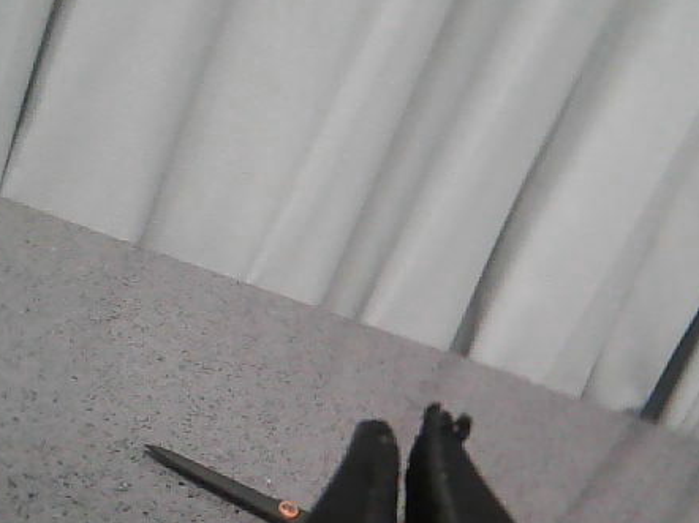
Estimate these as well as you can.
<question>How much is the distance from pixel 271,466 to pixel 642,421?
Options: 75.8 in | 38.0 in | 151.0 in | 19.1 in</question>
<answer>19.1 in</answer>
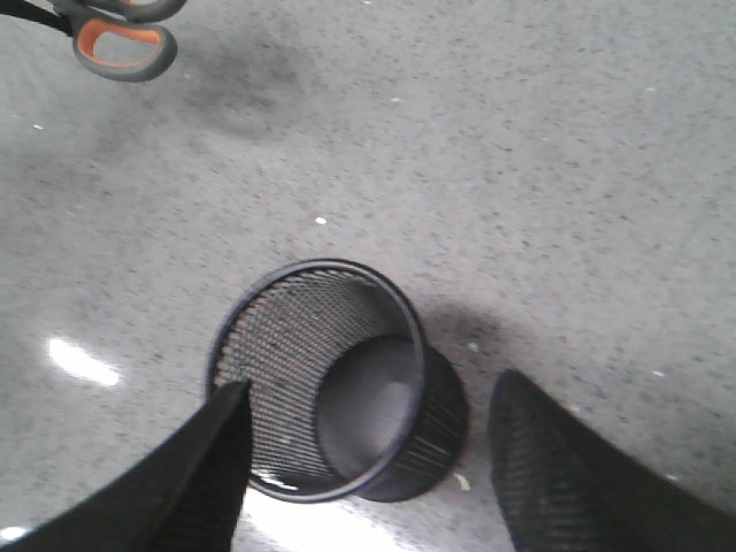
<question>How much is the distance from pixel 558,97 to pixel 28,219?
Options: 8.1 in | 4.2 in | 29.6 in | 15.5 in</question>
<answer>15.5 in</answer>
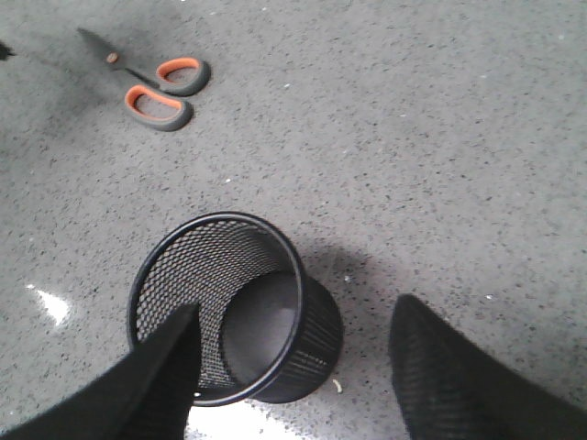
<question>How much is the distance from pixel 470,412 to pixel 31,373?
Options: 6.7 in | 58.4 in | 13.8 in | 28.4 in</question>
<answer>13.8 in</answer>
